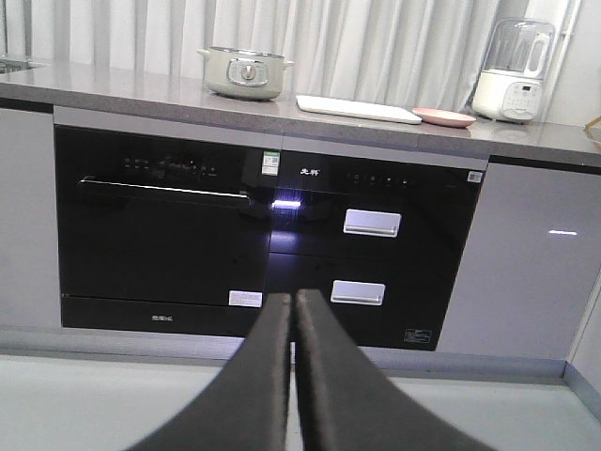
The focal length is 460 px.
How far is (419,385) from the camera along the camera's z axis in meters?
1.53

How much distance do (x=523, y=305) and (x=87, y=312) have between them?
1348mm

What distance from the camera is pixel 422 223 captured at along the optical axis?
1364 mm

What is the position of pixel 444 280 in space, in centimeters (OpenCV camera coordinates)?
(47.6, 23.0, 144.1)

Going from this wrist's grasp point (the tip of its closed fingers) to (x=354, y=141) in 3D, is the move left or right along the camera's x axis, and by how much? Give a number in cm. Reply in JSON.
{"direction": "right", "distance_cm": 17.3}

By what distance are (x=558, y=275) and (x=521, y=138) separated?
44.7 centimetres

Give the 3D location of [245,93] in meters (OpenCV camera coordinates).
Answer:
(-0.132, -0.333, 1.375)

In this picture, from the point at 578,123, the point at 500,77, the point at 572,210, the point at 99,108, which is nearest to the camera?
the point at 99,108

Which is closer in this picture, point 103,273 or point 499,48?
point 103,273

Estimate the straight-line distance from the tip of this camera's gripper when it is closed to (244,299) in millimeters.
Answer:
1324

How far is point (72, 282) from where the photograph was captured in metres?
1.35

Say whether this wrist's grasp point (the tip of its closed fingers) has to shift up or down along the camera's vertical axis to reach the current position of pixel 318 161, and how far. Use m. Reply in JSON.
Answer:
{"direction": "up", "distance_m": 0.153}

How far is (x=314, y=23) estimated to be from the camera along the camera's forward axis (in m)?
1.74

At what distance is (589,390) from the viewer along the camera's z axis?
4.956 ft

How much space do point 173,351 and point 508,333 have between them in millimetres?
1084

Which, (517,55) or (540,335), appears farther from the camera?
(517,55)

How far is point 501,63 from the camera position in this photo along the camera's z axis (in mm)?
1769

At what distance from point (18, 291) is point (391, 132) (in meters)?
1.15

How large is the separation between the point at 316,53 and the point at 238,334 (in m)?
1.06

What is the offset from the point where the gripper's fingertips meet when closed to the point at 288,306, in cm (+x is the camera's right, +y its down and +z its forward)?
(-0.1, -0.7, -1.4)

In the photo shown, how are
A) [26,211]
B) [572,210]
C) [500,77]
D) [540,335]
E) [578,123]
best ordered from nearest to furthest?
1. [26,211]
2. [572,210]
3. [540,335]
4. [500,77]
5. [578,123]

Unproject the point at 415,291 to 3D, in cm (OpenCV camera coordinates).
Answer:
(38.9, 26.7, 144.9)

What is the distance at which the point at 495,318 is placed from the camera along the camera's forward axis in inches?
59.22

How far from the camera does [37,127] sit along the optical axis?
46.72 inches

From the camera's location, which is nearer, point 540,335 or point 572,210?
point 572,210

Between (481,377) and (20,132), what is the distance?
5.237ft

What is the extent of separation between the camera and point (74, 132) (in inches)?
47.15
